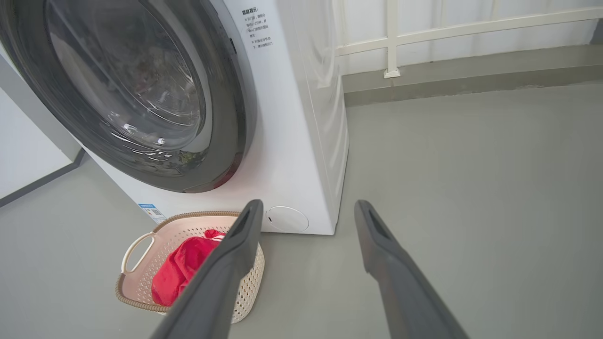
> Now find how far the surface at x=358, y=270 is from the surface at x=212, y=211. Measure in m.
0.345m
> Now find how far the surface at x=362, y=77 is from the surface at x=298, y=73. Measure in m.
0.805m
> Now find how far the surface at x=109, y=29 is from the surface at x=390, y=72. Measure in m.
0.926m
